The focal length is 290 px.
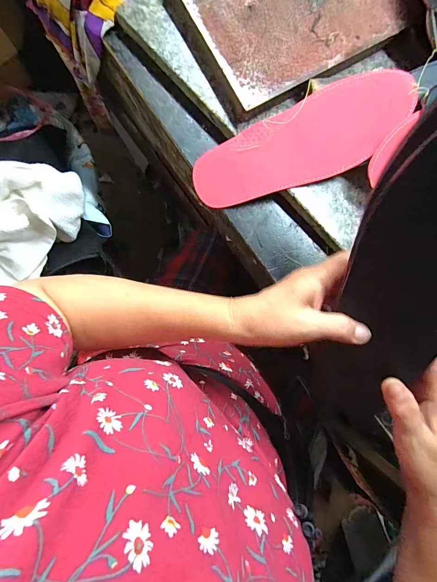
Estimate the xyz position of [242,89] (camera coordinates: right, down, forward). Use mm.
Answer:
(26, -222, 317)

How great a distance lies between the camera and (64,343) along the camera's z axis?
9.53 inches

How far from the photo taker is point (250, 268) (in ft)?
1.363

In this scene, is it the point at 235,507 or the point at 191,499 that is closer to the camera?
the point at 191,499

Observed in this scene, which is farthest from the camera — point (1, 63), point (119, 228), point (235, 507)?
point (119, 228)

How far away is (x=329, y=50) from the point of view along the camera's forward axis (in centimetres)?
33.6

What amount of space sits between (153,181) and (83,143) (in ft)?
1.754

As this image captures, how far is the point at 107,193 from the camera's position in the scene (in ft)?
3.396

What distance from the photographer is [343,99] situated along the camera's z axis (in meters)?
0.321

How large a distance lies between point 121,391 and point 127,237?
37.12 inches

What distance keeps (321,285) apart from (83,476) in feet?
0.678

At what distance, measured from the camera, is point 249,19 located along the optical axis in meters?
0.324

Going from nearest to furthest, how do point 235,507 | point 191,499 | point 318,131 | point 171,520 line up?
point 171,520 → point 191,499 → point 235,507 → point 318,131

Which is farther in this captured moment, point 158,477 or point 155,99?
point 155,99

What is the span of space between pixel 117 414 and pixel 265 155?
306 millimetres

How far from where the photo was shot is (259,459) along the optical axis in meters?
0.274

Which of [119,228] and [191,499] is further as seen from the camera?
[119,228]

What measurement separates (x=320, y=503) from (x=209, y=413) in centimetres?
81.7

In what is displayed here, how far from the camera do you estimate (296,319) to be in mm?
236

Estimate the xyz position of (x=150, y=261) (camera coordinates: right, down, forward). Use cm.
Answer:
(-25.6, -11.0, 108.0)

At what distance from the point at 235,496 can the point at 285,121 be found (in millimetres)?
374

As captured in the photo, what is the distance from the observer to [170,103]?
348 mm

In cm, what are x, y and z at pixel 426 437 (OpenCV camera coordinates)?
(16.6, 11.7, 22.9)
